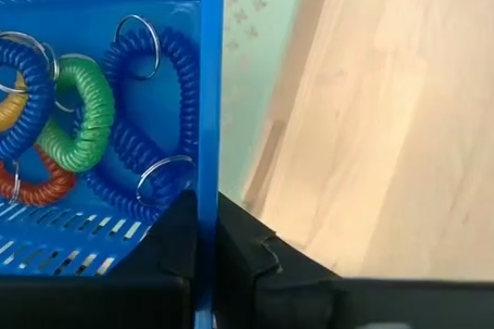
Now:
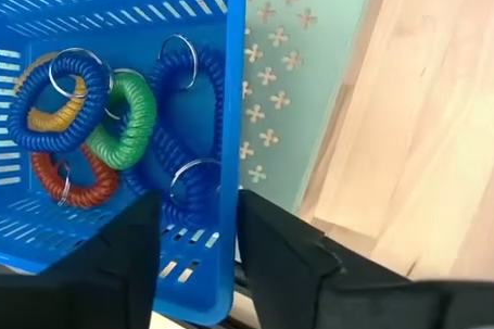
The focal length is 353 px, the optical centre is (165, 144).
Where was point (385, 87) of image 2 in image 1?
[311, 123]
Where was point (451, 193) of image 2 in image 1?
[359, 209]
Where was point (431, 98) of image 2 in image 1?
[344, 133]
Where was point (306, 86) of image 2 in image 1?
[251, 120]
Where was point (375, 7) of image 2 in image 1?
[303, 59]
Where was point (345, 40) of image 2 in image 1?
[281, 85]
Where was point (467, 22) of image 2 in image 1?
[368, 76]
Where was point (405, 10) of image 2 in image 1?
[325, 64]
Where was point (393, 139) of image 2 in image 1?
[317, 165]
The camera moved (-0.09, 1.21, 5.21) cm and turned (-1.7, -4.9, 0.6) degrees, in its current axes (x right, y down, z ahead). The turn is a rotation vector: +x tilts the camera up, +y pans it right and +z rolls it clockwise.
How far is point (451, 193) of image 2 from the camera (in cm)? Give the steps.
Match in image 1: (359, 209)
Lens distortion: small
Corrected for the turn = (359, 209) rotated by (1.7, 4.9, -0.6) degrees = (400, 199)
Disparity in x = 400 - 451 = -51 px
Pixels from centre = 400 - 165 = 235 px
Depth = (focal length × move right - pixels from centre × move ahead) / disparity = (353 × (-0.09) - 235 × 5.21) / (-51) = (-31.77 - 1224.35) / (-51) = -1256.12 / (-51) = 24.6 cm
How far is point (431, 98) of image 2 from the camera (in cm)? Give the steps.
Match in image 1: (344, 133)
Lens distortion: small
Corrected for the turn = (344, 133) rotated by (1.7, 4.9, -0.6) degrees = (384, 120)
Disparity in x = 384 - 431 = -47 px
Pixels from centre = 384 - 165 = 219 px
Depth = (focal length × move right - pixels from centre × move ahead) / disparity = (353 × (-0.09) - 219 × 5.21) / (-47) = (-31.77 - 1140.99) / (-47) = -1172.76 / (-47) = 25.0 cm
